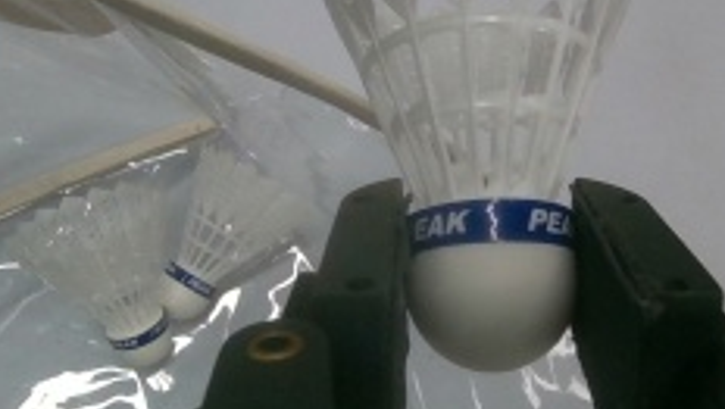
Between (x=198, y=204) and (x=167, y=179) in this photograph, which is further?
(x=167, y=179)

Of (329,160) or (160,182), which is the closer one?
(160,182)

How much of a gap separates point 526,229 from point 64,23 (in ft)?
0.641

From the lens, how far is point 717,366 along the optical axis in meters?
0.069

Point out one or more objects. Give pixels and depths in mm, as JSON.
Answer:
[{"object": "shuttlecock", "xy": [485, 57], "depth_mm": 92}]

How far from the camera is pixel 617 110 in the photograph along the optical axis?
449 mm

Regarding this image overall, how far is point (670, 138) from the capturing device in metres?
0.452

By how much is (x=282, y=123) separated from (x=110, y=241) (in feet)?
0.403

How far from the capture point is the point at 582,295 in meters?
0.092

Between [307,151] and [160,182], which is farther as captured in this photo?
[307,151]

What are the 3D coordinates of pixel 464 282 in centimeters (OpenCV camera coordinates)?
(1.4, 1.1, 9.2)

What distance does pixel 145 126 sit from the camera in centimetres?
36.8

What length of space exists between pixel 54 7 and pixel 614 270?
20.2 cm

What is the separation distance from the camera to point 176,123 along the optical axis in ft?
1.220

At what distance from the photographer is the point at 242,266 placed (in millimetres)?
341

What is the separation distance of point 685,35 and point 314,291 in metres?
0.498

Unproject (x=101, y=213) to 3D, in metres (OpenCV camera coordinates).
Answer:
(-0.118, 0.004, 0.319)

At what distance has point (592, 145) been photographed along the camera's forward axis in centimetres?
43.4
